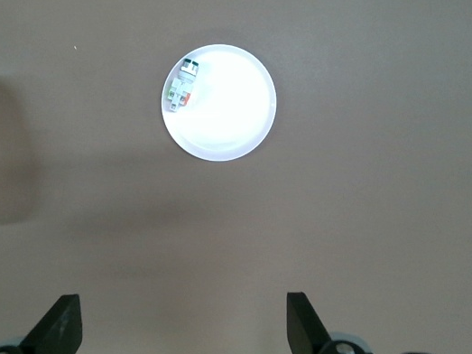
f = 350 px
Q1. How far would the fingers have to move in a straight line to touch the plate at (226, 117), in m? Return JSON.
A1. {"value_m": 0.447}

